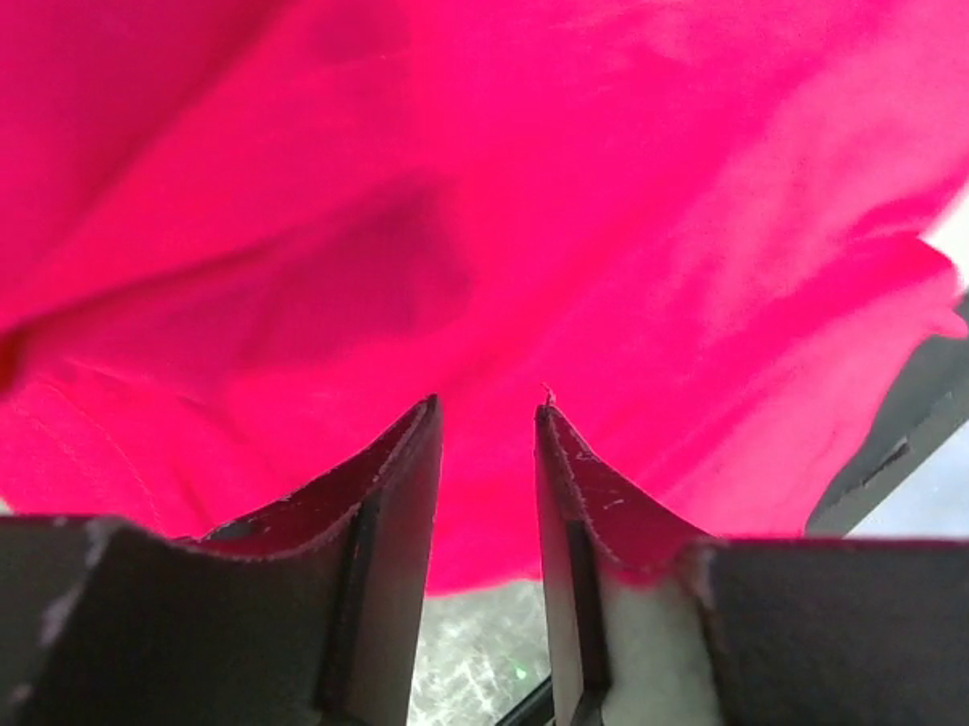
What direction, left or right, puts the gripper in line with the red cloth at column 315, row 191? Left
remaining end effector advance to the red cloth? 27mm
